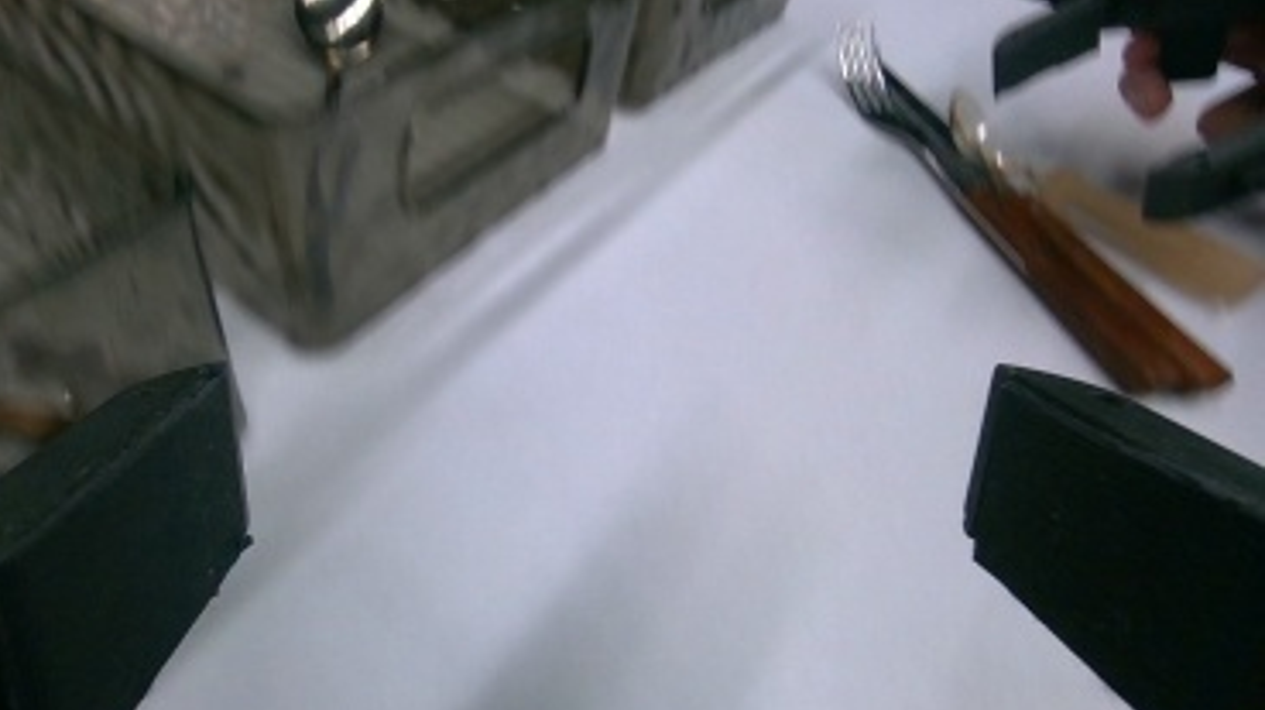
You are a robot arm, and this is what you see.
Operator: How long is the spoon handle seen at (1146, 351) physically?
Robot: 9.9 centimetres end to end.
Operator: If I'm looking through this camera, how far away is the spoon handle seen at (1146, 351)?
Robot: Approximately 23.8 centimetres.
